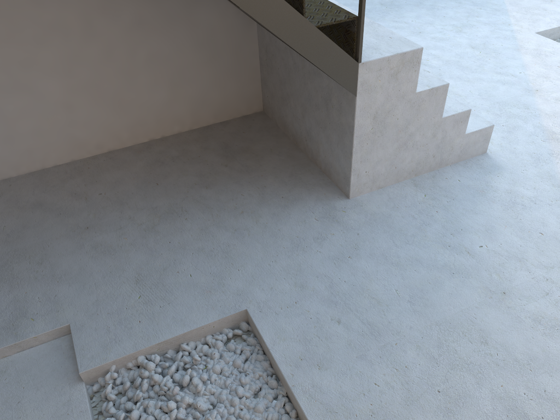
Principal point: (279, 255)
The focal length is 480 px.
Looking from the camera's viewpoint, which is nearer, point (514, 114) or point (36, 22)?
point (36, 22)

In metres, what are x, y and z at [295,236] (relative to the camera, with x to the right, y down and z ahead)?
(0.08, -0.09, 2.39)

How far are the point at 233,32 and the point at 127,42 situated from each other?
633mm

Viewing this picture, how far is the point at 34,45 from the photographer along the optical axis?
8.24 feet

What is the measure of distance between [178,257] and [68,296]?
513mm

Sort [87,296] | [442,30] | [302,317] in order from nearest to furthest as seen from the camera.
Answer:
1. [302,317]
2. [87,296]
3. [442,30]

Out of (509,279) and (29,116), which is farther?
(29,116)

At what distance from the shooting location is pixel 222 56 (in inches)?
117

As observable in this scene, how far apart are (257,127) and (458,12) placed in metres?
2.71

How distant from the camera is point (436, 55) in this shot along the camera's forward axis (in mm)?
3880

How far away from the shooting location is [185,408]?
72.3 inches

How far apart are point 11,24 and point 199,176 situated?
3.88ft

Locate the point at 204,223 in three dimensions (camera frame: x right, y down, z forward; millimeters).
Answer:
(-388, -167, 2493)

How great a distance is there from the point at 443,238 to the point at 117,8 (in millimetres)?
2076

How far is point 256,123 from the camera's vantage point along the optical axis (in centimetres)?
321

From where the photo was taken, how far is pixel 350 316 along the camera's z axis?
6.61 ft

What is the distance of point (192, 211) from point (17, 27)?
1.26m

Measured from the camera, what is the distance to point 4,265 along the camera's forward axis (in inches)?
91.9

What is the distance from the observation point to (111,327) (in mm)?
2028

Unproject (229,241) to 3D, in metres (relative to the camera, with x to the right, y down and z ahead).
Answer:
(-0.25, -0.07, 2.38)

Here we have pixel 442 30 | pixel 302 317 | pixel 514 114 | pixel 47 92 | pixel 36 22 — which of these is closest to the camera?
pixel 302 317

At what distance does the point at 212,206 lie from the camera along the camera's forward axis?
8.51 ft

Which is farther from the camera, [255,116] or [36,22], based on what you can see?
[255,116]
